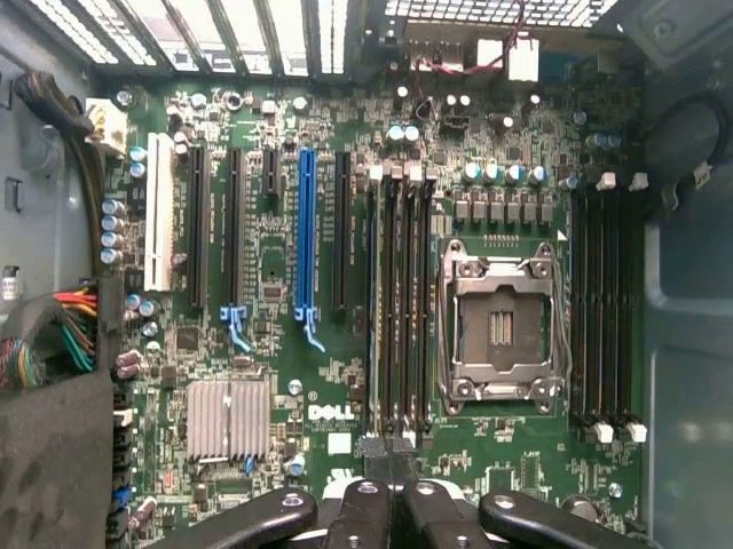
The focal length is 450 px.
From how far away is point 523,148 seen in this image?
0.275 meters

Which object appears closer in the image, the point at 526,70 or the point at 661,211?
the point at 526,70

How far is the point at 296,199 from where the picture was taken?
26.5cm

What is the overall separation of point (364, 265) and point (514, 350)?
0.103 m

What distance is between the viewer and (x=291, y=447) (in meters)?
0.261

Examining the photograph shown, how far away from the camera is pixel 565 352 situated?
0.890 feet

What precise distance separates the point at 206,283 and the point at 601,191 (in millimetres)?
238

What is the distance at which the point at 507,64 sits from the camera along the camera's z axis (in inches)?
9.68

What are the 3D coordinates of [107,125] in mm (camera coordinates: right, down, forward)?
(-137, -82, 236)

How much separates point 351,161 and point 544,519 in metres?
0.217

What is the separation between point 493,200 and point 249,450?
0.668 ft

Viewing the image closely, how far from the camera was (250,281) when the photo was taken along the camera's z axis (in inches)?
10.31

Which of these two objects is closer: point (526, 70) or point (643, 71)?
point (526, 70)

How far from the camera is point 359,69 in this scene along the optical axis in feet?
0.867

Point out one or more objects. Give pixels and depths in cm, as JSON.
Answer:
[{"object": "ram", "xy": [376, 310], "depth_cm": 26.3}]

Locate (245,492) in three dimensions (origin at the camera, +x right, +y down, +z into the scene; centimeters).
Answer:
(-6.9, 12.3, 25.9)

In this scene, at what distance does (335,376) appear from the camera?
0.264m
